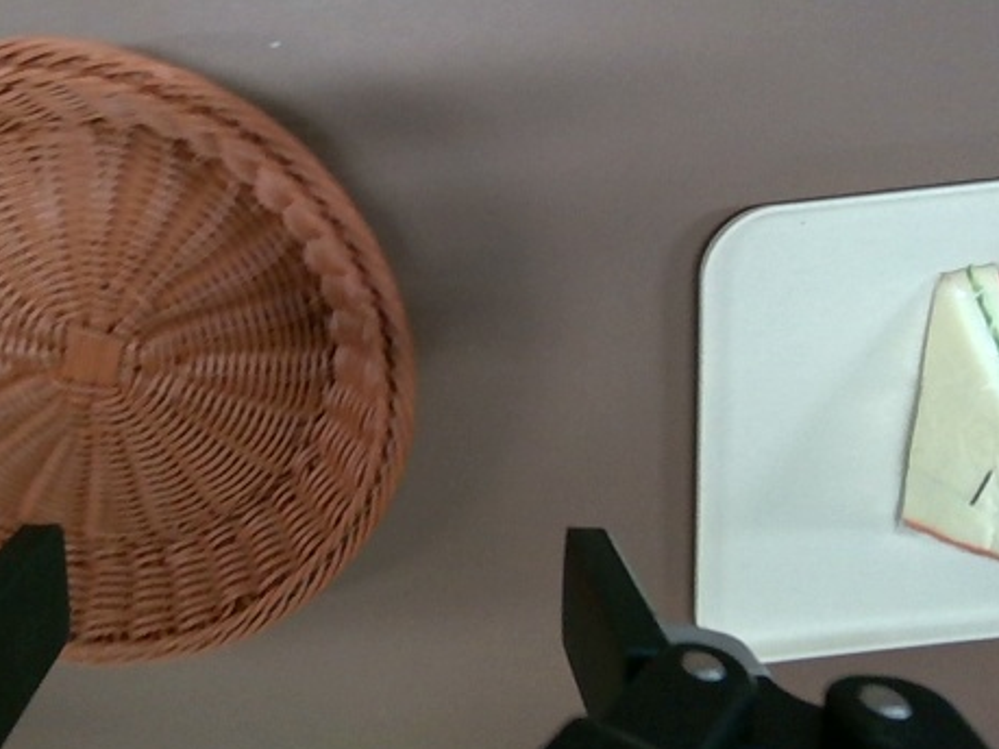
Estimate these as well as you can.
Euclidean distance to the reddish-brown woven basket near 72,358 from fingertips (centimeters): 27.2
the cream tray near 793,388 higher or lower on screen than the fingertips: higher
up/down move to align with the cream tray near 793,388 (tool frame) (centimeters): 5.2 down
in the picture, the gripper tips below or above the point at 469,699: above
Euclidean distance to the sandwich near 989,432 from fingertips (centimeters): 36.6
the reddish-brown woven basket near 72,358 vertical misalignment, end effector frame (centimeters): 2.9 down
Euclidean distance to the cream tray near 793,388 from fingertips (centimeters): 34.3
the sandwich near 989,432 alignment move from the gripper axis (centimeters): 29.1 right, 5.9 down
